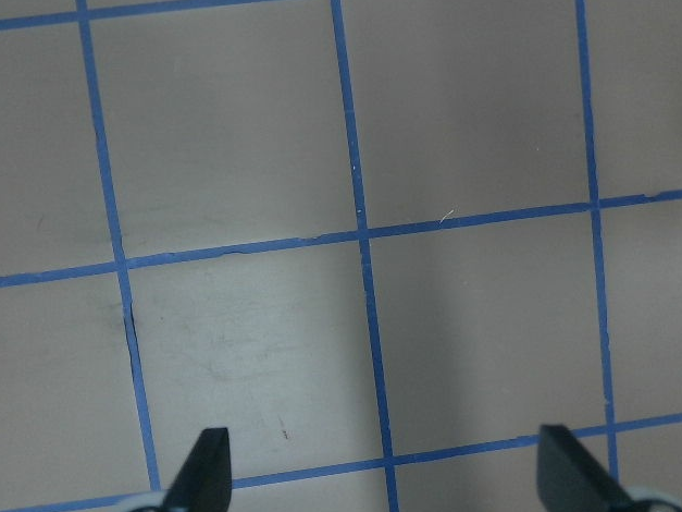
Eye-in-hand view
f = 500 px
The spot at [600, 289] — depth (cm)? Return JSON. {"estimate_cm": 52.4}
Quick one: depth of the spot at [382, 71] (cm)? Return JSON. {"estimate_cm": 49.5}
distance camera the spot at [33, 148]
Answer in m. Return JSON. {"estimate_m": 0.483}
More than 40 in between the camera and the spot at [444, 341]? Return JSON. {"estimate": false}
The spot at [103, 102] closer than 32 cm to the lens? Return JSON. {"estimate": false}
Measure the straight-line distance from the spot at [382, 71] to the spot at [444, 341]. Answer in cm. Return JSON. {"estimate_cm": 27.9}
